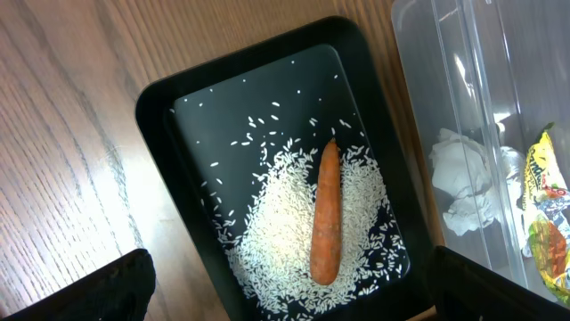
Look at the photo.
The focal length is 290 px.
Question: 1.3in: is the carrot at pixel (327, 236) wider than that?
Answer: no

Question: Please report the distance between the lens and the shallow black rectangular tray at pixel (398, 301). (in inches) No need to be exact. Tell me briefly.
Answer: The shallow black rectangular tray at pixel (398, 301) is at a depth of 11in.

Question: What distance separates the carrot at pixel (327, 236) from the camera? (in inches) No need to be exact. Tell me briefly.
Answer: The carrot at pixel (327, 236) sits 10in from the camera.

